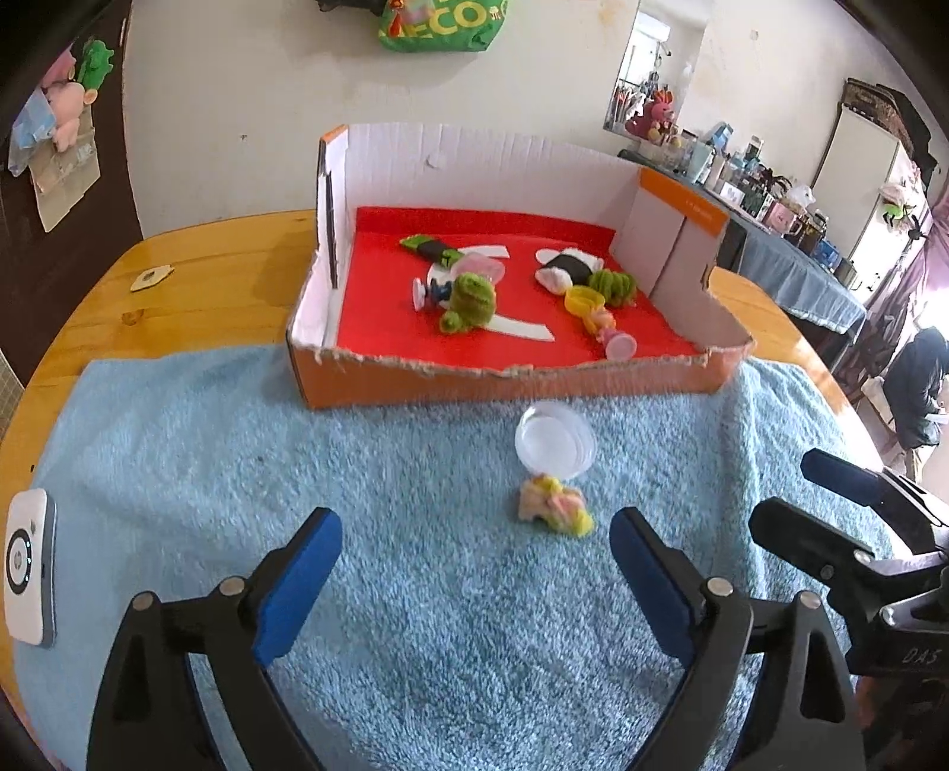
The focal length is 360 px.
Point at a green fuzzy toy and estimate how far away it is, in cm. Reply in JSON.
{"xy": [473, 303], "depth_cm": 20.3}
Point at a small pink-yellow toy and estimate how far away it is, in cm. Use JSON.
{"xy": [545, 499], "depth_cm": 14.7}
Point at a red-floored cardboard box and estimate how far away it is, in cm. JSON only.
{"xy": [670, 231], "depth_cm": 25.7}
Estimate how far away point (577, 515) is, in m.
0.146
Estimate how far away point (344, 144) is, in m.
0.208
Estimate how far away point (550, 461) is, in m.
0.169
